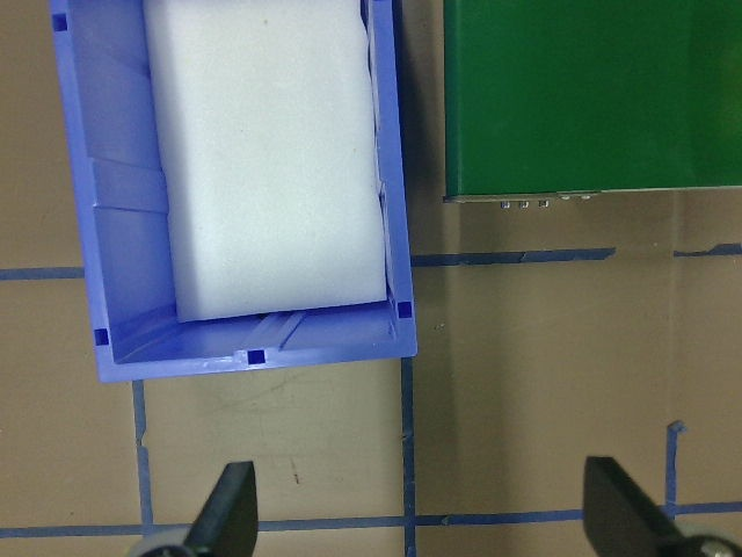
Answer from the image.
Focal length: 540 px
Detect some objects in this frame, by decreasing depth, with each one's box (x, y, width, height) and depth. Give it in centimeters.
white foam sheet: [144, 0, 242, 321], 42.2 cm
green box: [445, 0, 297, 201], 38.5 cm
blue plastic bin: [50, 0, 366, 382], 35.3 cm

